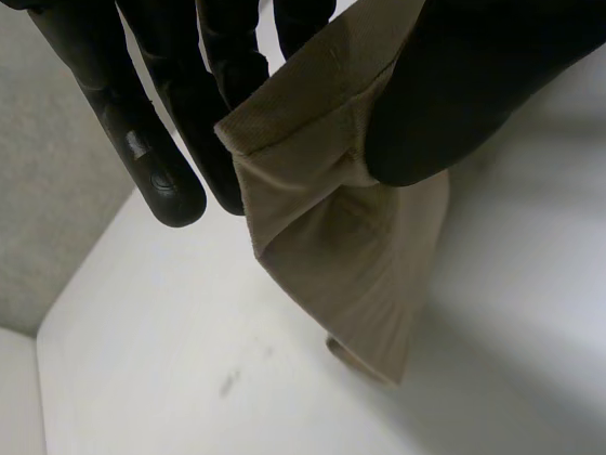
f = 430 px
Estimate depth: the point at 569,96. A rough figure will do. About 32 cm
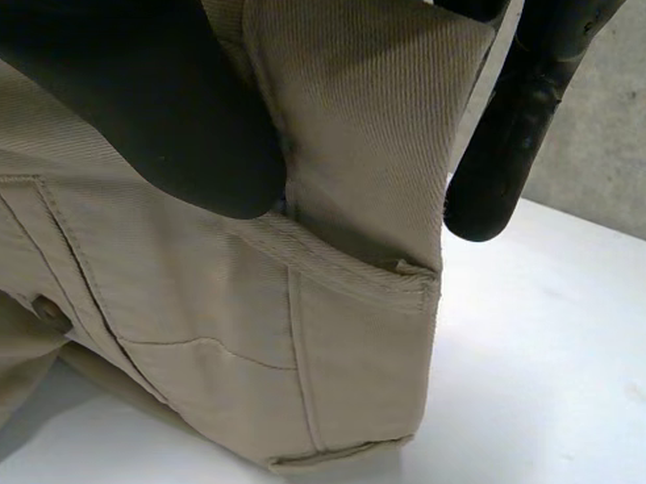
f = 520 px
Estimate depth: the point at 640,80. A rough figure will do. About 56 cm
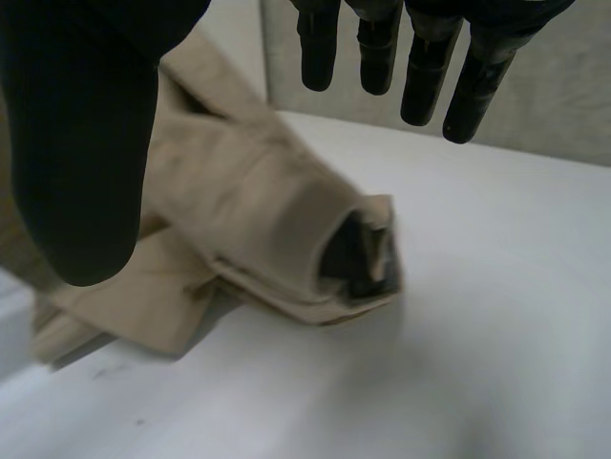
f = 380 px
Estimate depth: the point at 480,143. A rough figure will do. About 68 cm
